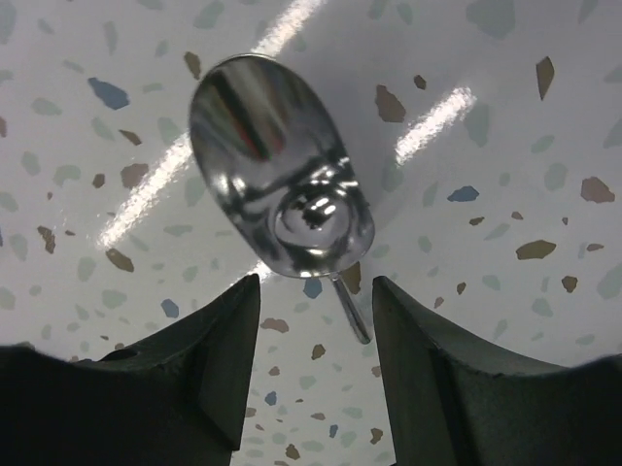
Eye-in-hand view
1. Work out whether the spot at pixel (477, 31) or the spot at pixel (212, 165) is the more distant one.
the spot at pixel (477, 31)
2. Looking from the camera, how much further away is the spot at pixel (440, 251) than the spot at pixel (343, 101)? A rough figure will do.
3 centimeters
3. What depth does the camera see the spot at pixel (591, 265) at? A rough figure will do.
22 centimeters
4. What's the distance from my viewpoint to the spot at pixel (89, 76)? A rough figure will do.
19 centimeters
5. Please determine how far apart the spot at pixel (212, 165) and the spot at pixel (343, 101) are. A rough figure will do.
8 centimeters
